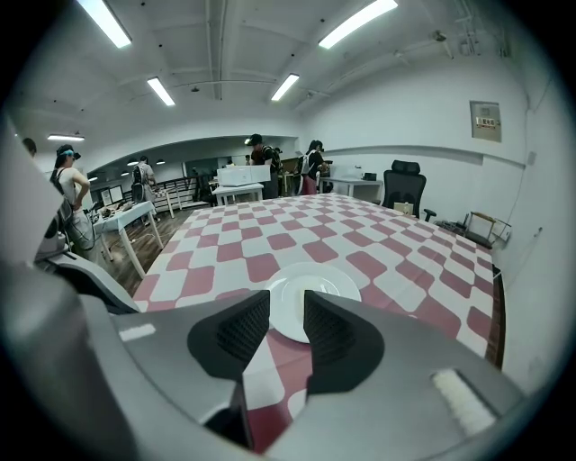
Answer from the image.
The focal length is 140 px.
From the look of it, the office chair at 403,185 is 131cm from the camera.
The plate at 331,281 lies at roughly 23cm from the camera.
The estimated depth of pixel 351,186 from the camera is 220cm.
Pixel 319,252 sits 32cm from the camera.
From the lens, pixel 386,141 is about 205cm away.
